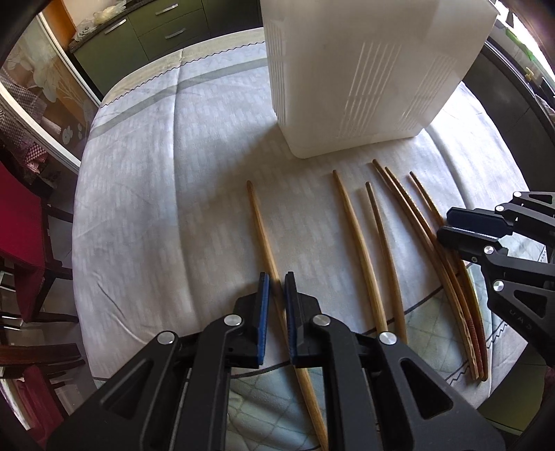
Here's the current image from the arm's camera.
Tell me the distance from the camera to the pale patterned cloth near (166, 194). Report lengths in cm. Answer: Around 15.0 cm.
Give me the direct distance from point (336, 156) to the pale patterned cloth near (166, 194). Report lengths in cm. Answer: About 13.3 cm apart.
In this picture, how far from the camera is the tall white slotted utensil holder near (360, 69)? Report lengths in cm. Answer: Somewhere near 7.6 cm.
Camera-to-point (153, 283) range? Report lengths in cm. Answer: 13.1 cm.
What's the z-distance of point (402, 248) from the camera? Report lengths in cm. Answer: The camera is 13.0 cm from point (402, 248).
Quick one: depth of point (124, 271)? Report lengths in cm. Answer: Maybe 13.4 cm.
